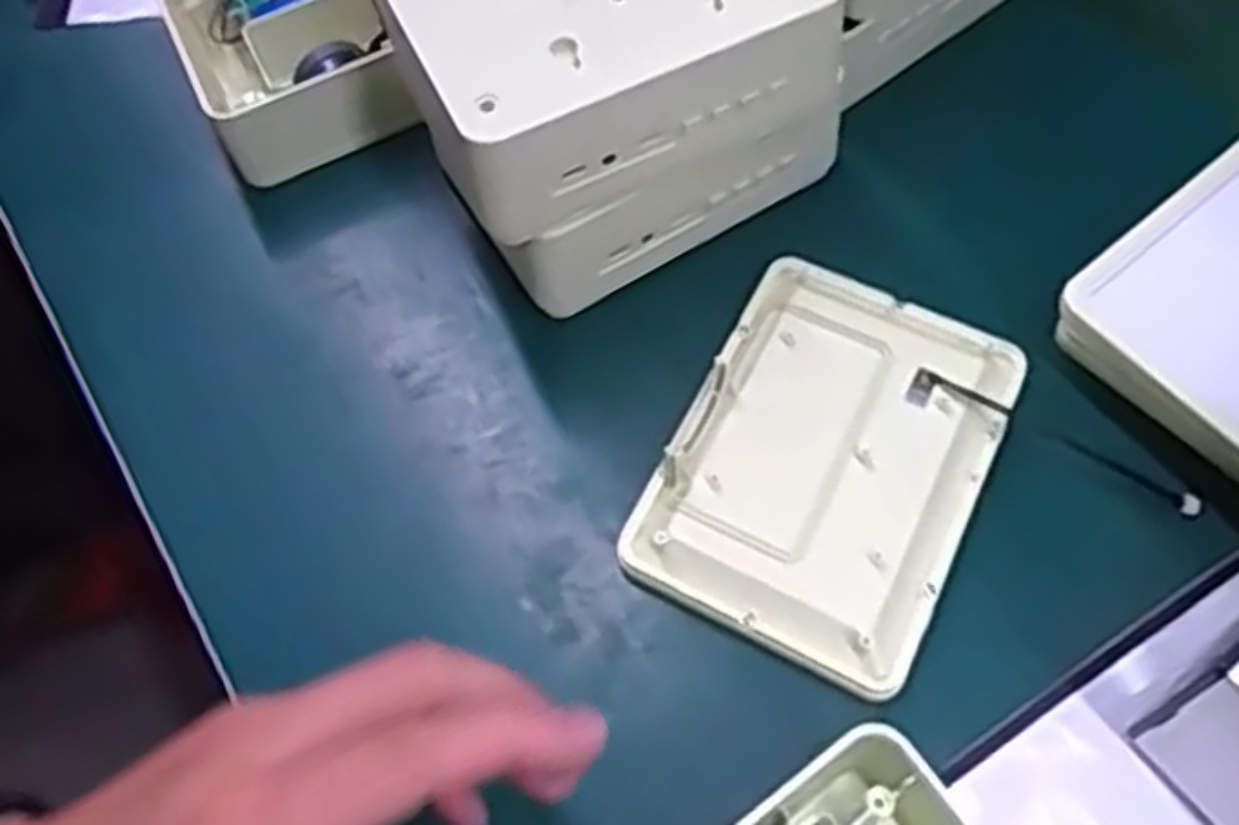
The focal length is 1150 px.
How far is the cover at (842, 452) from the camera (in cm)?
40.0
